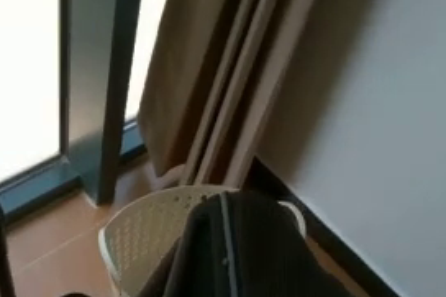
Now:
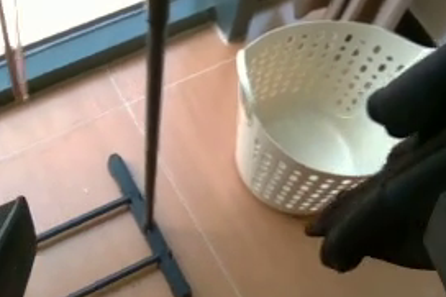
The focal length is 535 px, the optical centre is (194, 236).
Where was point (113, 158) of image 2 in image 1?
out of view
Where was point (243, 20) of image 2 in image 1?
[108, 185]
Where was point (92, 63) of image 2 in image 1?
out of view
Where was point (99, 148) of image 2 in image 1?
out of view
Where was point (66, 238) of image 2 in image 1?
out of view
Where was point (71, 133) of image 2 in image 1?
out of view
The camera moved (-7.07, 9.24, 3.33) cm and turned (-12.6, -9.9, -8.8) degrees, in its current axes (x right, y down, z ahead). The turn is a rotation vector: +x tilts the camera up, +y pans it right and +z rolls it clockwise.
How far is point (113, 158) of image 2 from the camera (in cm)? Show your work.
Match in image 1: out of view, so can't triangulate
Depth ~ 131.8 cm
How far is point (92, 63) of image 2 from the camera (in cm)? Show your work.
Match in image 1: out of view, so can't triangulate
Depth ~ 140.8 cm
